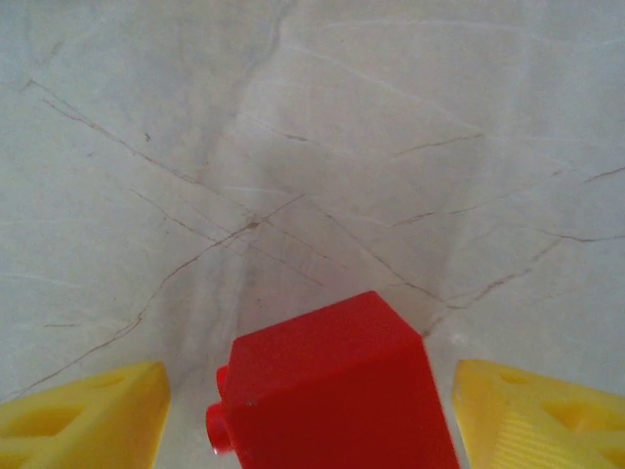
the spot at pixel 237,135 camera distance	0.090 meters
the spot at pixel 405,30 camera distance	0.091 meters
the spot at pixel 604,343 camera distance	0.108 meters
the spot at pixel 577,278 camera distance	0.105 meters
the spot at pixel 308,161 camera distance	0.093 meters
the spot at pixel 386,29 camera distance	0.091 meters
